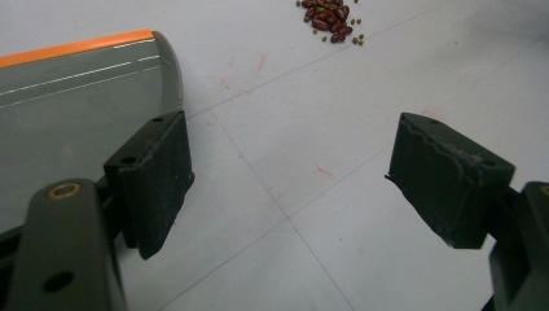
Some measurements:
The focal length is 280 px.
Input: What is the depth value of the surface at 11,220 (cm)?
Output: 14.4 cm
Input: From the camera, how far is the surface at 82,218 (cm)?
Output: 6.1 cm
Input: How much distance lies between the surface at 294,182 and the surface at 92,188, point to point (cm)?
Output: 12.6 cm
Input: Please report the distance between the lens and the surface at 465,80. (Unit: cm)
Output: 25.6 cm
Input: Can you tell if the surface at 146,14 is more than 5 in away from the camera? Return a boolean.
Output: true
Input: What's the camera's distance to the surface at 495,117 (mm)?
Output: 241 mm
